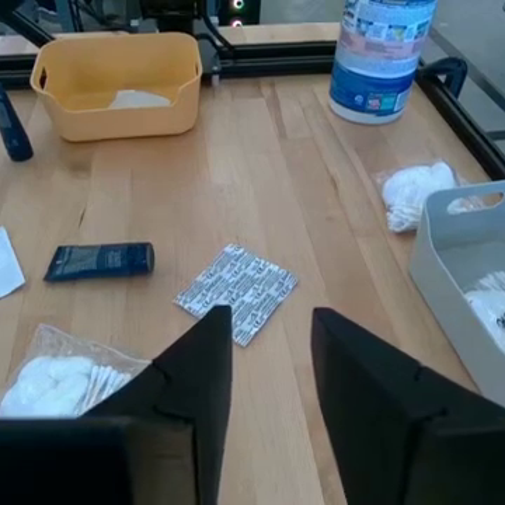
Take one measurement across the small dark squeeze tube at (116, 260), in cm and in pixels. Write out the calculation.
Physical size ≈ 10.5 cm
Edge pixels: (49, 264), (154, 259)
Size in the image = √((154 − 49)² + (264 − 259)²) = 105 px
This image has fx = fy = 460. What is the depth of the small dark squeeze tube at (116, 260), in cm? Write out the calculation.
Depth = focal length × physical size / size in the image = 460 × 10.5 / 105 = 46.0 cm
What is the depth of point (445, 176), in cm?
48.6
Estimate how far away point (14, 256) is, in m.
0.453
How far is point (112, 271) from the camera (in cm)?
42.5
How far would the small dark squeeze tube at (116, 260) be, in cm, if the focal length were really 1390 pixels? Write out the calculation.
Depth = focal length × physical size / size in the image = 1390 × 10.5 / 105 = 139.0 cm
